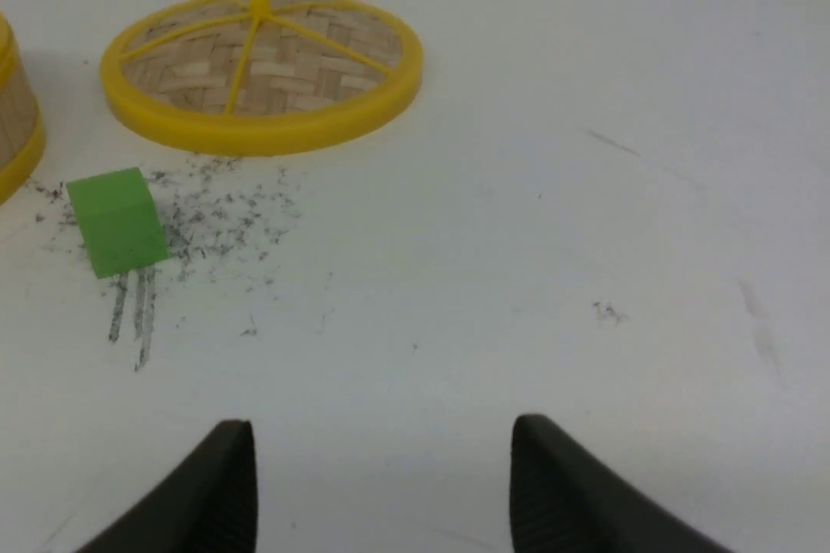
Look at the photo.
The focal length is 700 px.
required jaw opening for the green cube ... 3.5cm.
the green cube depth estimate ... 32.3cm.
